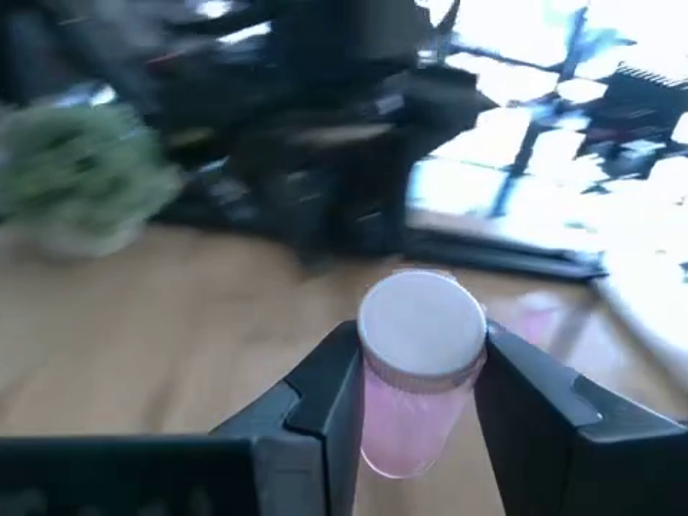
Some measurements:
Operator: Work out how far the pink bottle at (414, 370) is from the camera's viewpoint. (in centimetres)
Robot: ~8.6 centimetres.
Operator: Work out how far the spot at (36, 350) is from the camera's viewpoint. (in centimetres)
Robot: ~36.7 centimetres.
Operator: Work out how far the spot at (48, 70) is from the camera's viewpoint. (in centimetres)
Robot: ~48.2 centimetres.
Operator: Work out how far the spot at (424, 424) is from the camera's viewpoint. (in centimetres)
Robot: ~10.4 centimetres.
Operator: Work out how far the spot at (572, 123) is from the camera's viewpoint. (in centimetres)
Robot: ~256.5 centimetres.
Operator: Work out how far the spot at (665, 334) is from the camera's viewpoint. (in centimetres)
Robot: ~55.0 centimetres.
